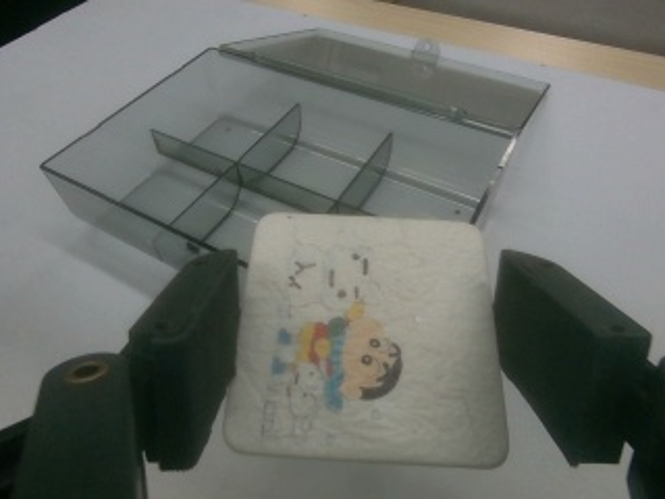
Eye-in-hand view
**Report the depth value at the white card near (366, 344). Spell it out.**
Eight centimetres.

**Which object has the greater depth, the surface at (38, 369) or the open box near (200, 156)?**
The open box near (200, 156).

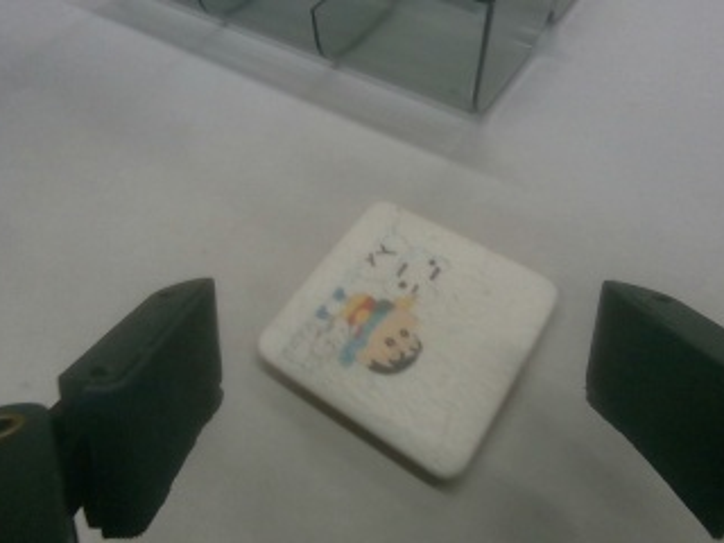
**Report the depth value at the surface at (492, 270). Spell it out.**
Thirteen centimetres.

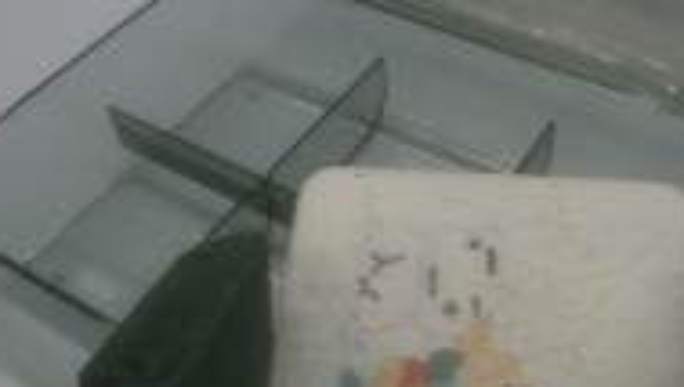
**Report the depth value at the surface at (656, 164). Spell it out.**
Twenty-four centimetres.

